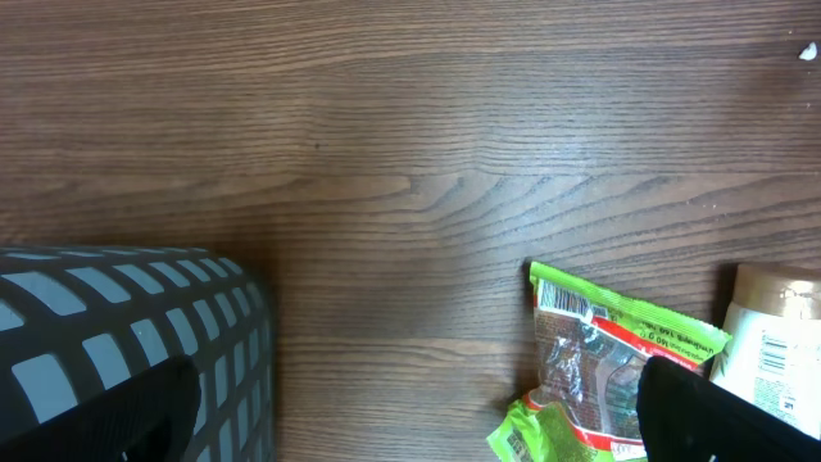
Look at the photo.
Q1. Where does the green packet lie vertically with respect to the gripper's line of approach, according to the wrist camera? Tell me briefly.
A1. 156 millimetres down in the tool frame.

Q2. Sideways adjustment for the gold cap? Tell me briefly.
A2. 232 millimetres right, more or less.

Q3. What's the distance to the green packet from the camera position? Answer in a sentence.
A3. It's 267 millimetres away.

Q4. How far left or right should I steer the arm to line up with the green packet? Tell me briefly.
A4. About 103 millimetres right, I think.

